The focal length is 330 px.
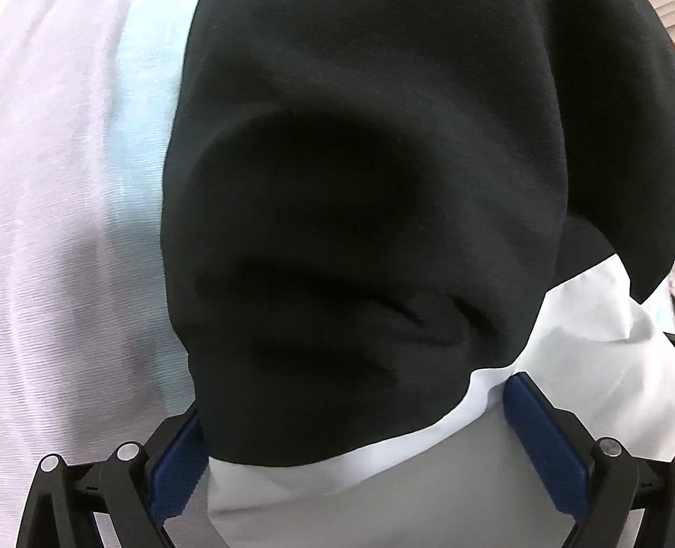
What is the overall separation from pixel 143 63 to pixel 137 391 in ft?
0.468

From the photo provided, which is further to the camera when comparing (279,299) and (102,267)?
(102,267)

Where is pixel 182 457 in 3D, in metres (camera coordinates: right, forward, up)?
(-0.047, 0.079, -0.052)

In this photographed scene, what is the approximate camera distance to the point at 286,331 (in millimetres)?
80

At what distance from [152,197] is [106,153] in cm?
2.9

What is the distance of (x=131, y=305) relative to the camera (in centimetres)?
10.4

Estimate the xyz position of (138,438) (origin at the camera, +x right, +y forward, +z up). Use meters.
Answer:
(-0.074, 0.094, -0.057)

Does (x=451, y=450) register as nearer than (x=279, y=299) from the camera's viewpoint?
No

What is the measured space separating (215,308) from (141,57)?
0.441ft

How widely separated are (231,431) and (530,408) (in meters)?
0.097

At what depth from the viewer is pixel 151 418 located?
9.8 cm

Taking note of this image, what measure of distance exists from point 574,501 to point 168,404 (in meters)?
0.132

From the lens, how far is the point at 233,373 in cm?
8.4

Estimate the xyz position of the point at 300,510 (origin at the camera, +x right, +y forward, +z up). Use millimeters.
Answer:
(-15, 96, -84)

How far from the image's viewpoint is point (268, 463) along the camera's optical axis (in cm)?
9.0

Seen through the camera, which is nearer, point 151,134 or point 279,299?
point 279,299

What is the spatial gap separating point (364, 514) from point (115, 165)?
159mm

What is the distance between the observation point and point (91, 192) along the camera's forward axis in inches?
3.83

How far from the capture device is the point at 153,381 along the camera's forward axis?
10.2 centimetres

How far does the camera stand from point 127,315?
0.103 m

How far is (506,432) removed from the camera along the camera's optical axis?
0.340 ft
